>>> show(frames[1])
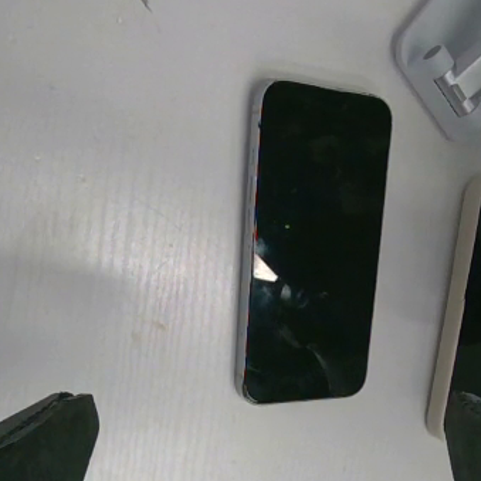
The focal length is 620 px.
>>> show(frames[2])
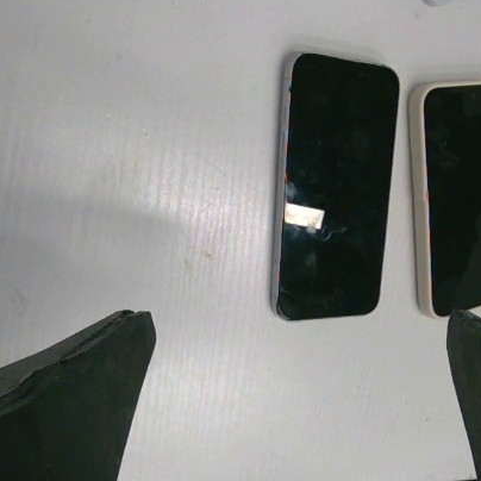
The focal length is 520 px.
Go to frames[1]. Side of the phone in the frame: right.
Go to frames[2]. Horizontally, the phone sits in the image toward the right.
